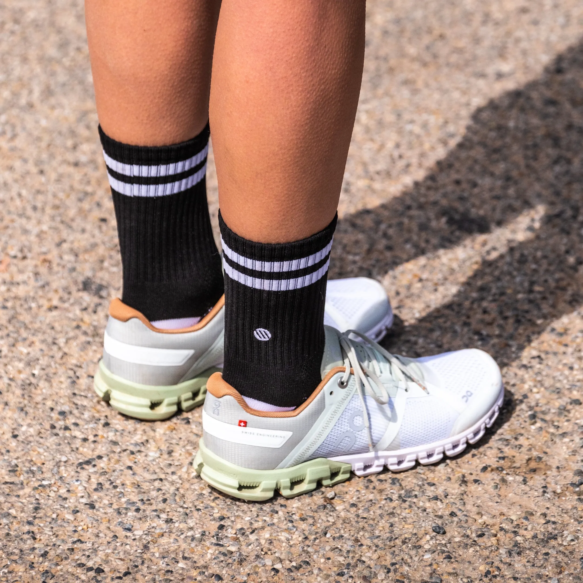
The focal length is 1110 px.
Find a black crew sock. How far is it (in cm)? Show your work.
Location: (164, 227)
Edges: (151, 148), (179, 316)
Size in pixels = sqrt((179 - 151)**2 + (316 - 148)**2) = 170 px
Actual size ~ 14.2 cm
Distance = focal length * actual size / size in pixels = 1110 * 14.2 / 170 = 92.7 cm
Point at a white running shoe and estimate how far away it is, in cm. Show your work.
Location: (348, 420)
Edges: (196, 457), (500, 382)
Size in pixels = sqrt((500 - 196)**2 + (457 - 382)**2) = 313 px
Actual size ~ 25.6 cm
Distance = focal length * actual size / size in pixels = 1110 * 25.6 / 313 = 90.8 cm
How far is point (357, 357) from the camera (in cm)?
91.3
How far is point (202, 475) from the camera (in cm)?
90.7
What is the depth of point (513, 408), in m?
0.99
